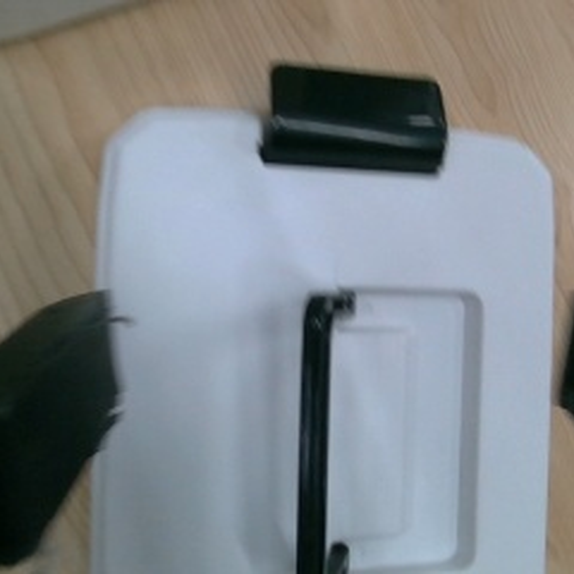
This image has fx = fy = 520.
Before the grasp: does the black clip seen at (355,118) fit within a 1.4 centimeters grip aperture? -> no
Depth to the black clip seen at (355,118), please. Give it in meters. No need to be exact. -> approx. 0.18 meters
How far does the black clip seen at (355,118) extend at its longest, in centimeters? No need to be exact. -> approx. 6 centimeters
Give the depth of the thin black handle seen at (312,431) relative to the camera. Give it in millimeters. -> approx. 183 millimeters
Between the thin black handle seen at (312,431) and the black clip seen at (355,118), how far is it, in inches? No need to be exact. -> approx. 4 inches
